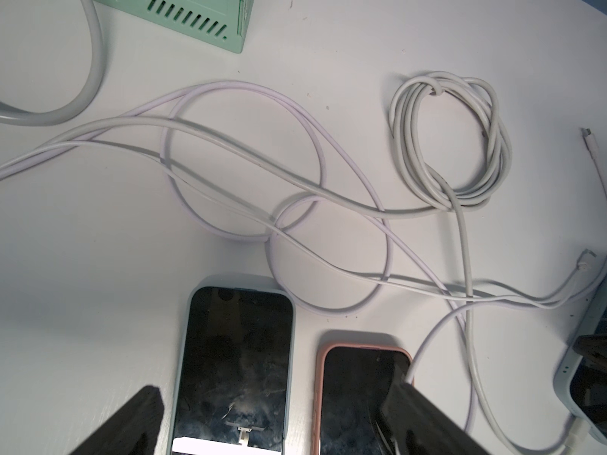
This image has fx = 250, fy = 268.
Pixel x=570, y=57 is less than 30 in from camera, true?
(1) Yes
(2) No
1
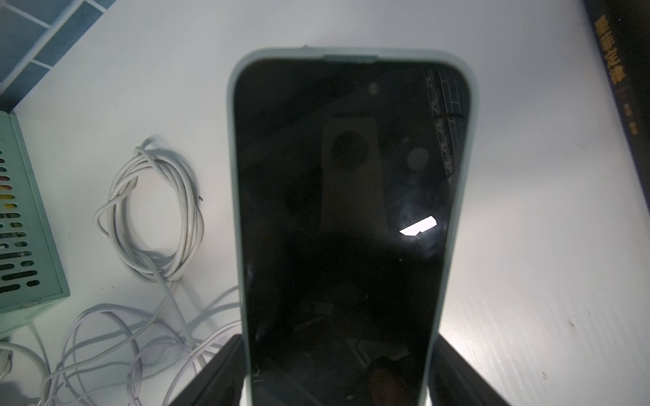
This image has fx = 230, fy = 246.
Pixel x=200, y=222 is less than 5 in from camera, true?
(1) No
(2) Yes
1
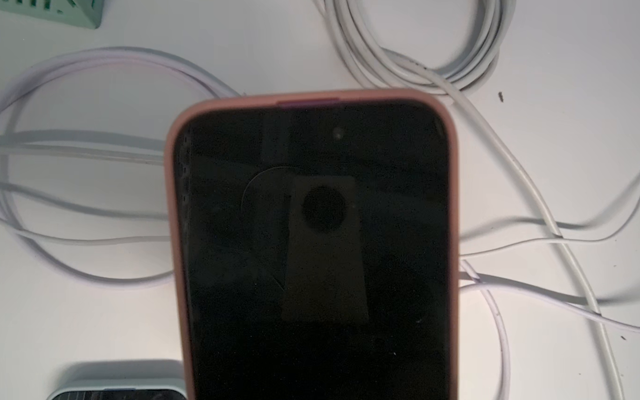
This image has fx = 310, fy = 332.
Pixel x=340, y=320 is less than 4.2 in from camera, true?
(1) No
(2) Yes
2
